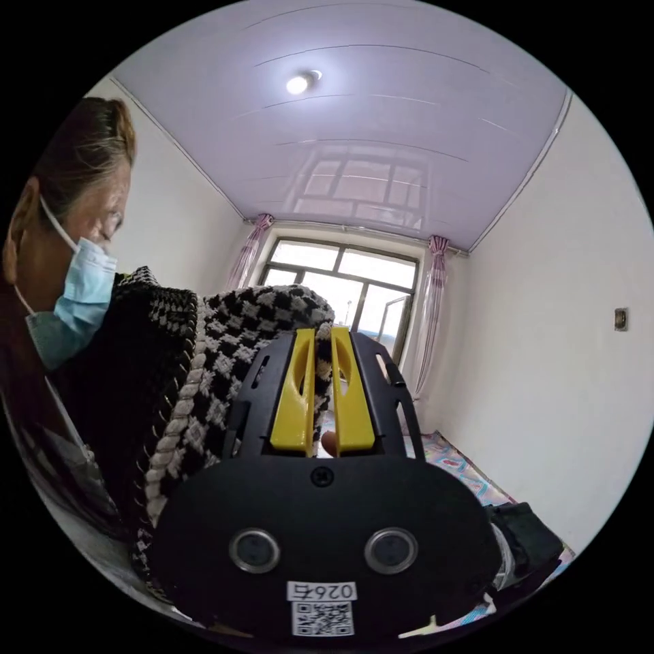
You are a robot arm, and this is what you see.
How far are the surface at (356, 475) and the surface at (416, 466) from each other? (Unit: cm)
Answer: 1.8 cm
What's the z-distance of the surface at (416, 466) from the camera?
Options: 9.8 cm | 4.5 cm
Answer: 4.5 cm
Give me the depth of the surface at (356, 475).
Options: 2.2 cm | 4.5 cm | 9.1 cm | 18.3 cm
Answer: 4.5 cm
